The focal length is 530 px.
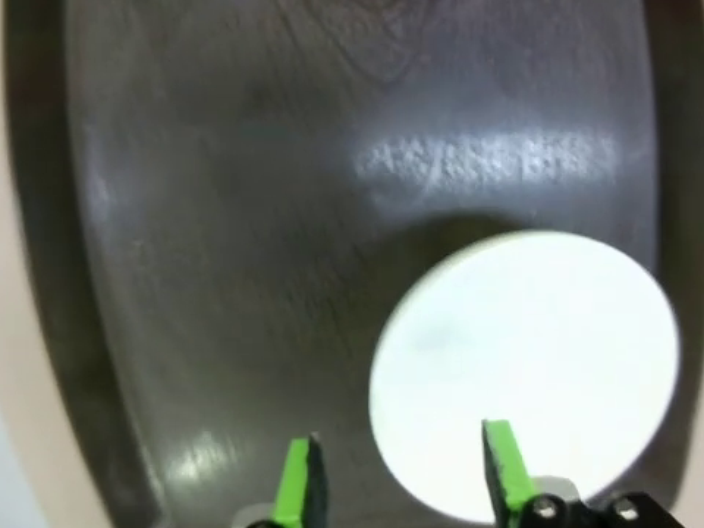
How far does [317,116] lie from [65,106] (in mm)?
103

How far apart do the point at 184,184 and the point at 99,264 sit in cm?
5.0

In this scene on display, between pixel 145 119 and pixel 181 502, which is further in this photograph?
pixel 181 502

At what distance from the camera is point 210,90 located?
19.1 cm

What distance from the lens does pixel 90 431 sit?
216 millimetres

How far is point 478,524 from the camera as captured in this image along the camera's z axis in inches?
10.01

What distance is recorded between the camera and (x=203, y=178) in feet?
0.655

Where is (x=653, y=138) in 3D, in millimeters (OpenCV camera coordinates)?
(137, -57, 210)

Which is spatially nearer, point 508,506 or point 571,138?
point 508,506

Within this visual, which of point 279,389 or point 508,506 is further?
point 279,389

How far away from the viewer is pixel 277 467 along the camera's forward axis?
0.235m

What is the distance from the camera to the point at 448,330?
168 millimetres

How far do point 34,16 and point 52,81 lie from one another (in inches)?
1.16

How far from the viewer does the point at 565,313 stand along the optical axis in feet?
0.540

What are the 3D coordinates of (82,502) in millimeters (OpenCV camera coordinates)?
(-142, 125, 236)

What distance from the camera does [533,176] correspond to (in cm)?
21.1

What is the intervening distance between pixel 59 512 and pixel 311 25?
272 mm

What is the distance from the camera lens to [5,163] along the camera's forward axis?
194mm

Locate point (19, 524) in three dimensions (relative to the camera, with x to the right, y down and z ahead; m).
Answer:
(-0.192, 0.150, 0.238)

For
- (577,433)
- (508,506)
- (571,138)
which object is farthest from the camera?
(571,138)

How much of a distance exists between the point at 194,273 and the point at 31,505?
0.174 meters

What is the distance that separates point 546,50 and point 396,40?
6.3cm

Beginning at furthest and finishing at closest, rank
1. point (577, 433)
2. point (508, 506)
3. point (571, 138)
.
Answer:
point (571, 138), point (577, 433), point (508, 506)
